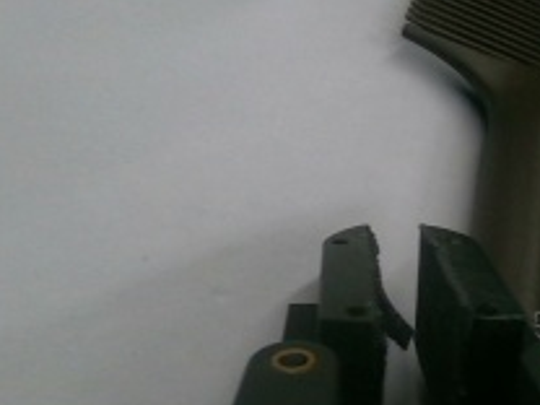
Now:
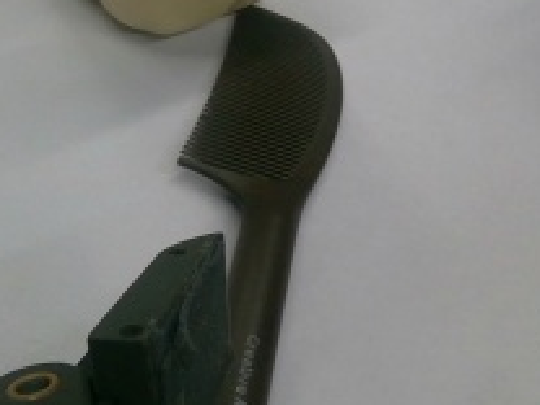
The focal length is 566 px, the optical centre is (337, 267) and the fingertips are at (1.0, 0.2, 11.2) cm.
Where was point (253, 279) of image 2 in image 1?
[521, 217]
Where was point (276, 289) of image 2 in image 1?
out of view
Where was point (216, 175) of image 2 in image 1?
[454, 55]
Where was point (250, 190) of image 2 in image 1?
[502, 82]
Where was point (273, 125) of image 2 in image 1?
out of view
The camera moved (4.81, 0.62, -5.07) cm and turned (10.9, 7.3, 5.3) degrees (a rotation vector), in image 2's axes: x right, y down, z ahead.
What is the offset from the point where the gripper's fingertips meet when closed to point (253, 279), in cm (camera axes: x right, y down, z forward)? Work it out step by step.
Same point in image 1: (521, 217)
Lens distortion: small
With the camera's turn undone = (521, 217) rotated by (-10.9, -7.3, -5.3) degrees = (444, 312)
Disparity in x = 444 - 253 = 191 px
Pixels from centre = 444 - 337 = 107 px
Depth = (focal length * move right - pixels from centre * move ahead) / disparity = (566 * 4.81 - 107 * (-5.07)) / 191 = (2722.46 - (-542.49)) / 191 = 3264.95 / 191 = 17.1 cm
Right of the camera = (x - centre x) * depth / focal length = (253 - 337) * 17.1 / 566 = -2.5 cm
Down from the camera = (y - centre y) * depth / focal length = (279 - 267) * 17.1 / 566 = 0.4 cm
From the fingertips = (right, down, depth) - fingertips = (-2.5, 0.4, 17.1) - (1.0, 0.2, 11.2) = (-3.5, 0.2, 5.9) cm
Would closing now pinch that exact spot? no
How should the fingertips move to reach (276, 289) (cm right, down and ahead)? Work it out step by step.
Same point in image 1: out of view, so can't triangulate
Depth by eye ≈ 17.1 cm
Right of the camera = (x - centre x) * depth / focal length = (276 - 337) * 17.1 / 566 = -1.8 cm
Down from the camera = (y - centre y) * depth / focal length = (289 - 267) * 17.1 / 566 = 0.7 cm
From the fingertips = (right, down, depth) - fingertips = (-1.8, 0.7, 17.1) - (1.0, 0.2, 11.2) = (-2.8, 0.5, 5.9) cm
Would closing now pinch that exact spot? no
